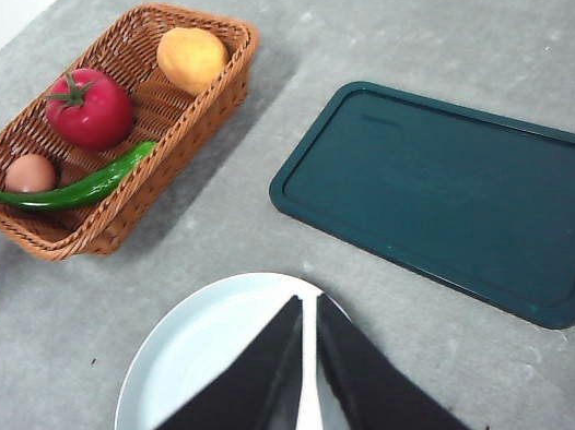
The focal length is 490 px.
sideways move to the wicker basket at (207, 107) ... left by 92 millimetres
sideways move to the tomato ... left by 215 millimetres
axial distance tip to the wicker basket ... 348 millimetres
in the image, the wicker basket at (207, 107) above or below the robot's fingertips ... above
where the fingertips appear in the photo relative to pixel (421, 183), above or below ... below
